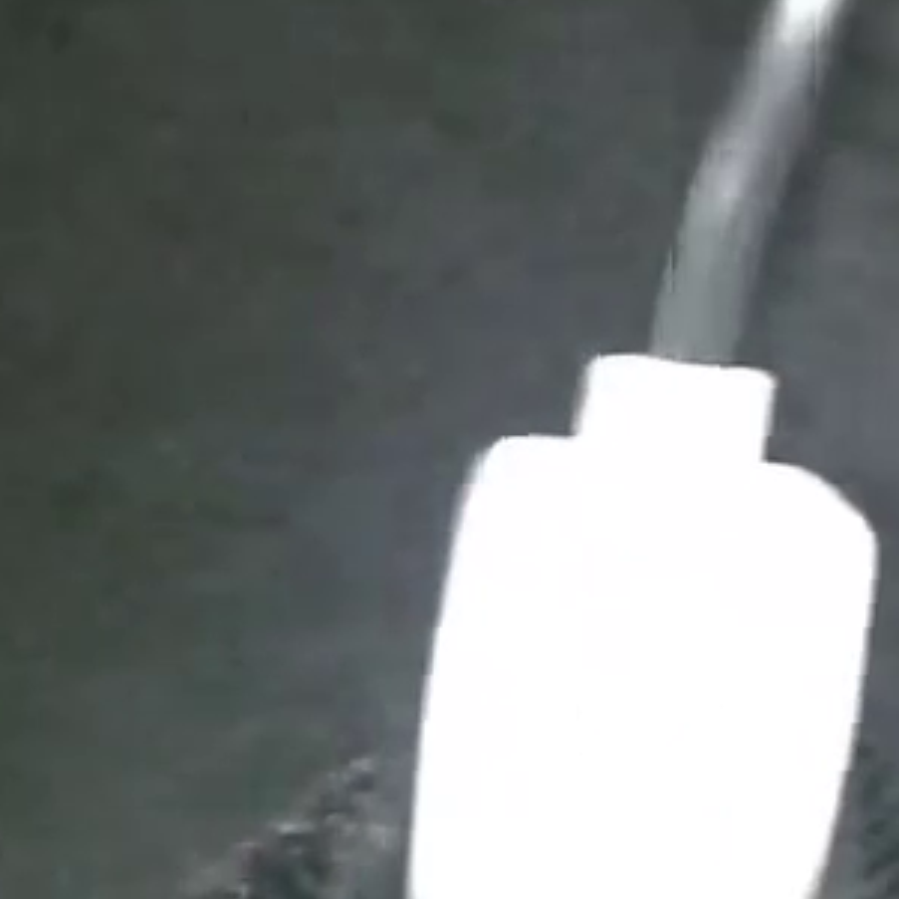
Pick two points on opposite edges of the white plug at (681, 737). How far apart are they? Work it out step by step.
Physical span ≈ 3.2 cm
Edge pixels: (424, 706), (845, 758)
Span in the image = √((845 - 424)² + (758 - 706)²) = 424 px
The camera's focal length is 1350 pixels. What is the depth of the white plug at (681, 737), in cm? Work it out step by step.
Depth = focal length × physical span / span in the image = 1350 × 3.2 / 424 = 10.2 cm
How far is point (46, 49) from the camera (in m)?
0.10
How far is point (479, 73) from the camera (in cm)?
10.2
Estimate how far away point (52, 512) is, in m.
0.11
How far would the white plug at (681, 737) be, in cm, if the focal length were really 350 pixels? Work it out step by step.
Depth = focal length × physical span / span in the image = 350 × 3.2 / 424 = 2.6 cm
